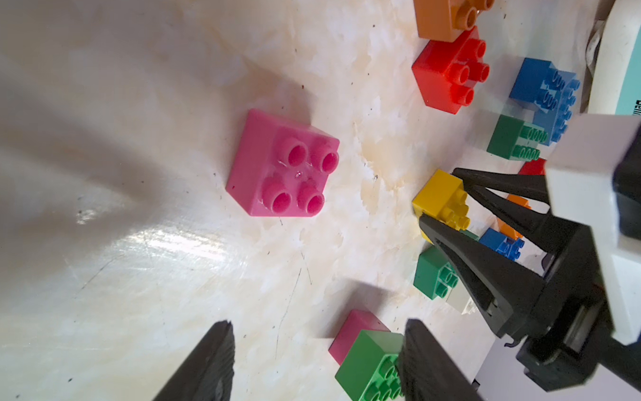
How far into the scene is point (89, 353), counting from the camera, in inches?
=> That's 4.4 in.
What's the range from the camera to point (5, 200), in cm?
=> I'd say 7.7 cm.
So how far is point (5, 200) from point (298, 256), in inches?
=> Somewhere around 4.4 in.
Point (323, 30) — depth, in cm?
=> It's 11.5 cm away.
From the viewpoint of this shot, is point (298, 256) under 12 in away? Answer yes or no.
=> Yes
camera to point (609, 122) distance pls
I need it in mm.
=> Roughly 112 mm from the viewpoint.
